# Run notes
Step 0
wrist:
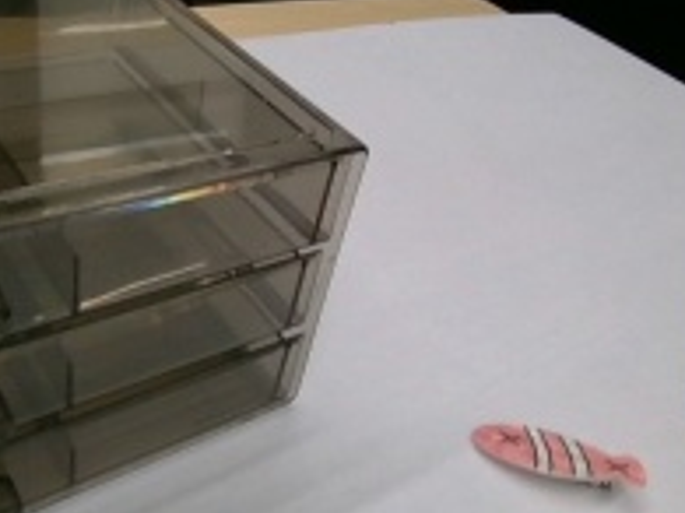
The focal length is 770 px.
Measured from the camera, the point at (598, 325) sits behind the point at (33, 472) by fifteen centimetres.
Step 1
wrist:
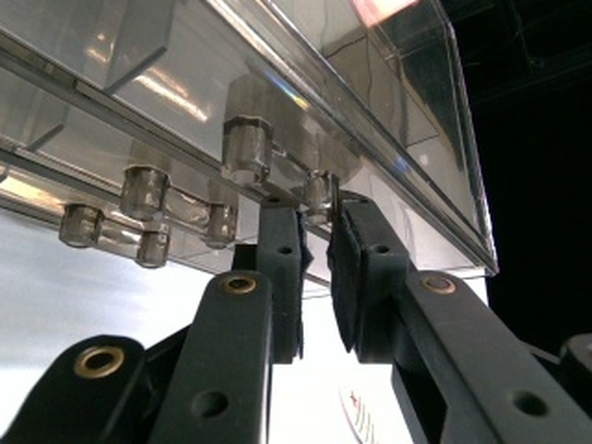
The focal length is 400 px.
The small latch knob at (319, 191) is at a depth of nine centimetres.
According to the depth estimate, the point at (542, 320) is one hundred eight centimetres from the camera.
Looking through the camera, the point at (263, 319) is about six centimetres away.
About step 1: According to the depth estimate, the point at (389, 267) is eight centimetres from the camera.
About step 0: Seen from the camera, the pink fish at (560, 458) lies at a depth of twenty-seven centimetres.
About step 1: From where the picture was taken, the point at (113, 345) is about six centimetres away.
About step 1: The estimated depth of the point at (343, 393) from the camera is twenty-four centimetres.
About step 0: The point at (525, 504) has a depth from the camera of twenty-six centimetres.
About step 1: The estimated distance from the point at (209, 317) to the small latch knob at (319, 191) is four centimetres.
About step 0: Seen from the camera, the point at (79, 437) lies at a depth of twenty centimetres.
